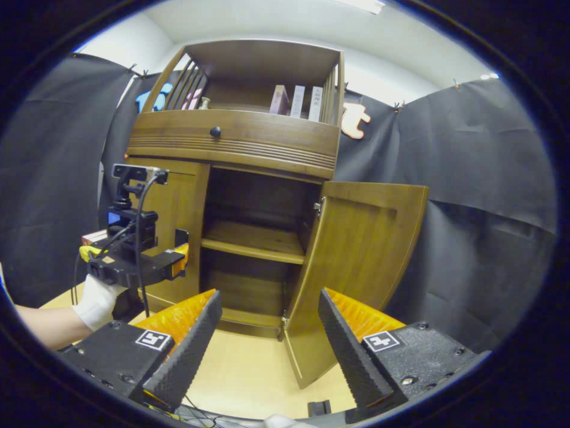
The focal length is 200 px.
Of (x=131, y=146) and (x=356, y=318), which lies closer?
(x=356, y=318)

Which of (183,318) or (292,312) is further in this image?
(292,312)

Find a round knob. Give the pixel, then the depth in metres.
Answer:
[215,132], 0.372 metres

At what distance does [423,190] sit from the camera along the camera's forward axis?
5.86 inches

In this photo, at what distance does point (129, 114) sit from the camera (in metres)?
0.646

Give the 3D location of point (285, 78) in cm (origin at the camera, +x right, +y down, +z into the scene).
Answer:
(1.5, -66.3, 62.5)

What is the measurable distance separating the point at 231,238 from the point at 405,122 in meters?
1.238

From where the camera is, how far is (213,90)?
2.184 feet

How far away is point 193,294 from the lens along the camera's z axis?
46.7cm

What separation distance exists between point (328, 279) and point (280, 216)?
0.519 m

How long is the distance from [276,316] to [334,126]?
0.632 metres

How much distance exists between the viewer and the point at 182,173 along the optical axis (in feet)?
1.342

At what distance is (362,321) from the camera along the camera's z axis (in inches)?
3.52

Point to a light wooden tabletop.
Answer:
[245, 370]

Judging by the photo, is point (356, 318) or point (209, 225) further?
point (209, 225)

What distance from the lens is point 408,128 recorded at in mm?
875

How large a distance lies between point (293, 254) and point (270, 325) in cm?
26.4

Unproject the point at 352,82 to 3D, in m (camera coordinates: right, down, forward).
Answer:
(0.467, -0.980, 0.919)

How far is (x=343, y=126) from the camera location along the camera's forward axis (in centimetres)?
92.1
